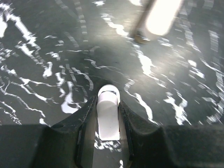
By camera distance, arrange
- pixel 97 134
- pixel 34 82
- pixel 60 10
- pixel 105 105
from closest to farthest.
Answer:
1. pixel 105 105
2. pixel 60 10
3. pixel 34 82
4. pixel 97 134

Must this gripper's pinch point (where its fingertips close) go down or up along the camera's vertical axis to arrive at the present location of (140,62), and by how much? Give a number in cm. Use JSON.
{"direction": "up", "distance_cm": 5.0}

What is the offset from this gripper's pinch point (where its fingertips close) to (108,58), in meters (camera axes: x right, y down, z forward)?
(0.000, -0.054, 0.039)

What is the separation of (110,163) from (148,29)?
21.5 cm

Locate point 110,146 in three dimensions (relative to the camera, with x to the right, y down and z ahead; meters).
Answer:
(0.002, 0.100, 0.224)

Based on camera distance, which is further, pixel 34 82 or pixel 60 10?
pixel 34 82

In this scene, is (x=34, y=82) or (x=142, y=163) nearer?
(x=142, y=163)

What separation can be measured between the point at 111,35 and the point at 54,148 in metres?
0.165

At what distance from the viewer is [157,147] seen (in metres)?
0.037

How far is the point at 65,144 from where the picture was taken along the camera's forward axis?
0.162ft

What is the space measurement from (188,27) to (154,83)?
8.8 centimetres

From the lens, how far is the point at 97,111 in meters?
0.138

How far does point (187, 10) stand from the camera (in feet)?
0.581

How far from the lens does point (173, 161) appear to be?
0.095 ft

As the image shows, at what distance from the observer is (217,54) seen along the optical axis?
0.636 feet

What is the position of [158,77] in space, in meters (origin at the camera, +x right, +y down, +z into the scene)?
(0.071, -0.011, 0.198)

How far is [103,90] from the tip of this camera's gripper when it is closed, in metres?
0.014

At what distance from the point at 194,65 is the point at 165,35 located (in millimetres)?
62

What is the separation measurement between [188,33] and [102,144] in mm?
208

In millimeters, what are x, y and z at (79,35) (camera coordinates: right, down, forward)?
(-39, -65, 179)

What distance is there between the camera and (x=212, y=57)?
19.4 cm

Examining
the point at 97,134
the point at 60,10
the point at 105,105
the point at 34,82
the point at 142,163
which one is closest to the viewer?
the point at 142,163

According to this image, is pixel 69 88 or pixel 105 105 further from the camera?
pixel 69 88

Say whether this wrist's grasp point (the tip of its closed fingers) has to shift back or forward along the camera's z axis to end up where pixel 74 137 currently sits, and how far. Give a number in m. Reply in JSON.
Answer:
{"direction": "back", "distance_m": 0.098}

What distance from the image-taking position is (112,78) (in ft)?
0.642

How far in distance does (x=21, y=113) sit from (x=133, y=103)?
169mm

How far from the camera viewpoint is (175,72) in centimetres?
19.7
